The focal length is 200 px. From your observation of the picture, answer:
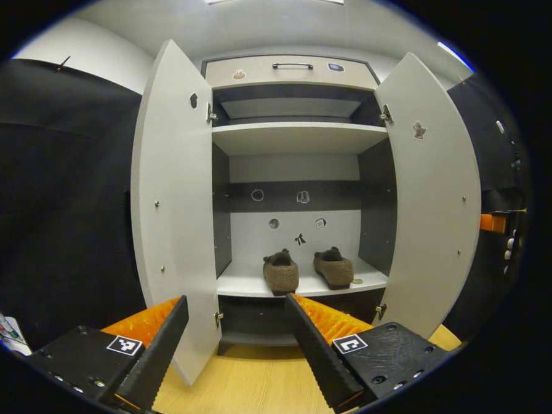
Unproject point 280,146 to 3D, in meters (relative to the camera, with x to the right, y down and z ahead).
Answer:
(0.020, -0.213, 0.584)

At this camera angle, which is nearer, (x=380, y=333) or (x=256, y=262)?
(x=380, y=333)

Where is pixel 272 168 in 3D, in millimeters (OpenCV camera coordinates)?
(-9, -158, 709)

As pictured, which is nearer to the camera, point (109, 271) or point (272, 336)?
point (272, 336)

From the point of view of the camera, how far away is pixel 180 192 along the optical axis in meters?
0.297

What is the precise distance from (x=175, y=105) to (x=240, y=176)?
0.449 meters

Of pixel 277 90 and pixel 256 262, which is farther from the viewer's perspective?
pixel 256 262

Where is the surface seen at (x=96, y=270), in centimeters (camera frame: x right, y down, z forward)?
(-92.6, 38.5, 66.3)

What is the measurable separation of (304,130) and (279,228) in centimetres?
41.0

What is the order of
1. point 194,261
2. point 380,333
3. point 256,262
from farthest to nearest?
point 256,262, point 194,261, point 380,333

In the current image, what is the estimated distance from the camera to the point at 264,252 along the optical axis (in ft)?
2.336

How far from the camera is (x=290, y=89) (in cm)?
49.4

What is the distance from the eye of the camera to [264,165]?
70.6cm

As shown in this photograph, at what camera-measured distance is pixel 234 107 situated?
597mm

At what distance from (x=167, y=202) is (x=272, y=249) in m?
0.519

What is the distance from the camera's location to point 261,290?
19.09 inches

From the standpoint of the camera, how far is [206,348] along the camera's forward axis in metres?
0.358

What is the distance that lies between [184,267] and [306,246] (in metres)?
0.508

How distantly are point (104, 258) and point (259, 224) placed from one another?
2.941ft

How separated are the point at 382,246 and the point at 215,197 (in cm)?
53.0

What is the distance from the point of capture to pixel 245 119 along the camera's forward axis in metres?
0.698

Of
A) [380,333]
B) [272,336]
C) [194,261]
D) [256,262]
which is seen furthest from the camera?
[256,262]

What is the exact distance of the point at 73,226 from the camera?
1.816ft
